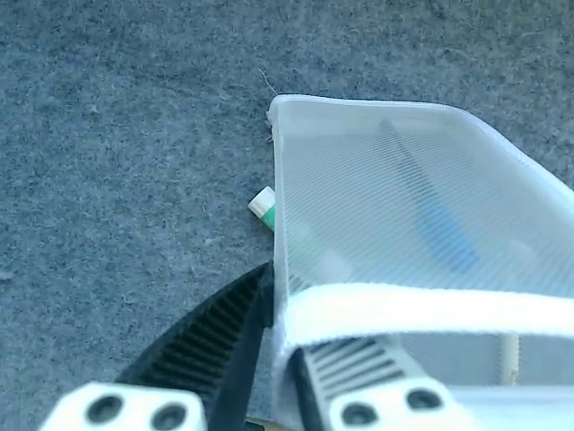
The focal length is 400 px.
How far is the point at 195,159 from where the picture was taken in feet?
0.934

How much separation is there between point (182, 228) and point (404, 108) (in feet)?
0.572

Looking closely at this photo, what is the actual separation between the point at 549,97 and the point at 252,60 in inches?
8.07

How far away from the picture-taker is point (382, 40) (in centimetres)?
27.8

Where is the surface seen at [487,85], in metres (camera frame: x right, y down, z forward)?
(0.136, -0.090, 0.278)

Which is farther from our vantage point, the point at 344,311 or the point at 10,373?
the point at 10,373

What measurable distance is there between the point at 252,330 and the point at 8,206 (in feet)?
0.865

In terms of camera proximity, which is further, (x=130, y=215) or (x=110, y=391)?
(x=130, y=215)

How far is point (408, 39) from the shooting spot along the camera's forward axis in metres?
0.277

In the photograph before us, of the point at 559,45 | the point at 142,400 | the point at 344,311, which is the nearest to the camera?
the point at 142,400

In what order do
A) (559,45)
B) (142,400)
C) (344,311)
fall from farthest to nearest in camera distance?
(559,45), (344,311), (142,400)

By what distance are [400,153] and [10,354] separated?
0.306 m

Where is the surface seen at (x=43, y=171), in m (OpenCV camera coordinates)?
(-0.173, -0.032, 0.288)

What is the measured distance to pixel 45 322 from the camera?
294mm

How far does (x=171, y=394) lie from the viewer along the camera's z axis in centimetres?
7.6

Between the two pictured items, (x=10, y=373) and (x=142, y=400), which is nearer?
(x=142, y=400)

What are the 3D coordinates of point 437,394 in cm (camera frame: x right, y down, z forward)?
(2.7, 3.2, 7.4)

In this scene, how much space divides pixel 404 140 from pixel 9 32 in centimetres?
28.1

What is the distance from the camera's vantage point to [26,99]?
285 millimetres

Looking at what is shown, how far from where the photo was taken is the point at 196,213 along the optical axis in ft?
0.941

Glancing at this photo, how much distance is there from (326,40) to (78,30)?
0.172 meters

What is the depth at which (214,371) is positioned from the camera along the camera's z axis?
87 millimetres

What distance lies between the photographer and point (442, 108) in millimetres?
278
